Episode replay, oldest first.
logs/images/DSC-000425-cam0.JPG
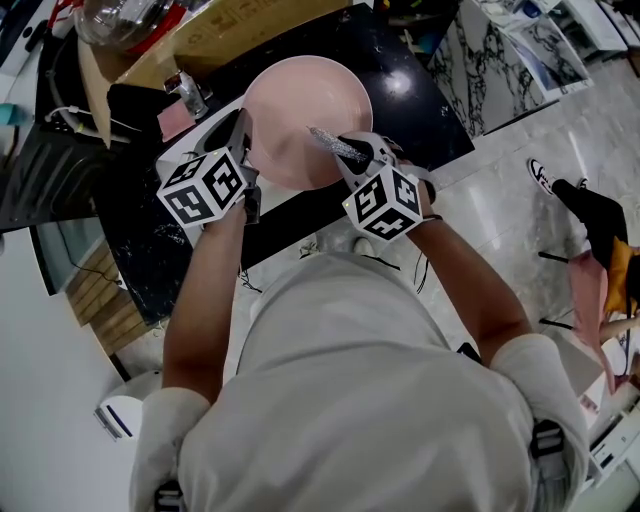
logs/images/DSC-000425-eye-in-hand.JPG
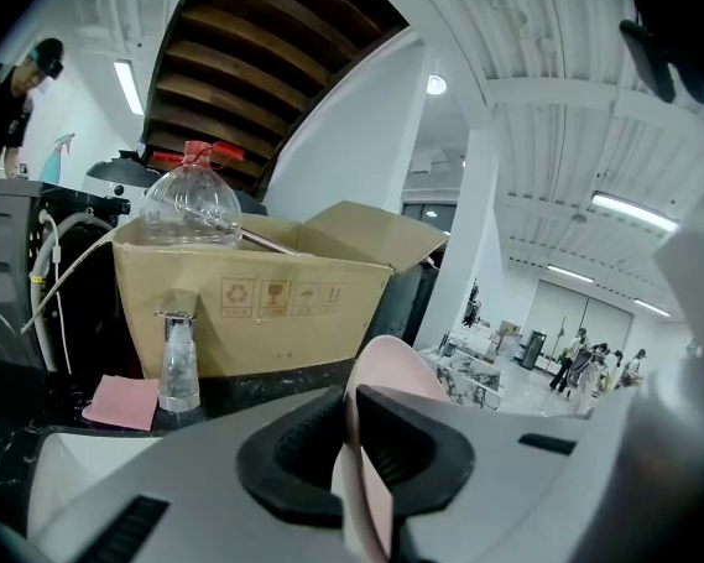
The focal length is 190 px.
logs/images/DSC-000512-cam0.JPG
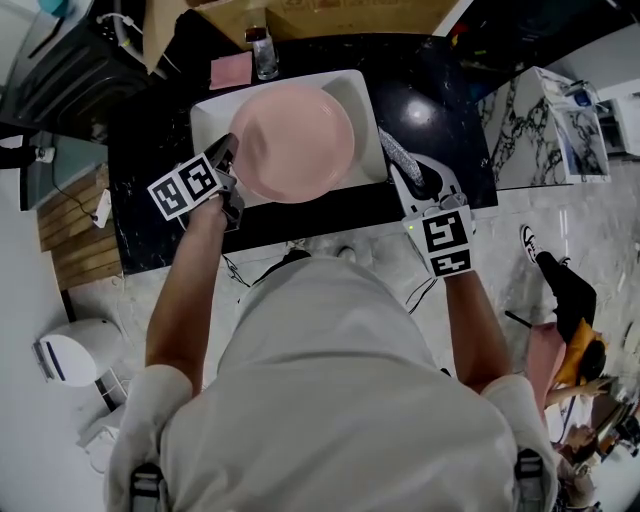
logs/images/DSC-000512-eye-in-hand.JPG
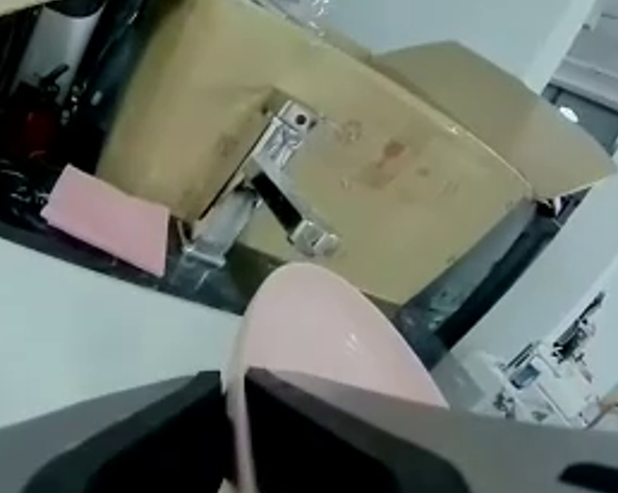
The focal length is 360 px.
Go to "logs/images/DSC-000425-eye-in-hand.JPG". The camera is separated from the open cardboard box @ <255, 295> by two hundred eighty-one millimetres.
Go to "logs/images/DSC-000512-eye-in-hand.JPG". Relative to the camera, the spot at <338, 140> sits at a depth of three hundred seventy-one millimetres.
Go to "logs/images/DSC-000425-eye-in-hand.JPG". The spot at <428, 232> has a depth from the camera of five hundred ninety millimetres.
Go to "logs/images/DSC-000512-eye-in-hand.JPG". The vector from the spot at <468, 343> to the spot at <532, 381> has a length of three hundred seventy-four millimetres.
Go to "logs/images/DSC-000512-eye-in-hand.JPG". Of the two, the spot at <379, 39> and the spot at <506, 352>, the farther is the spot at <506, 352>.
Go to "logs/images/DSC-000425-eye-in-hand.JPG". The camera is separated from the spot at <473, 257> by one thousand two hundred thirty-two millimetres.
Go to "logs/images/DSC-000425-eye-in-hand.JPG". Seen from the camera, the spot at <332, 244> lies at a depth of six hundred eighty-three millimetres.
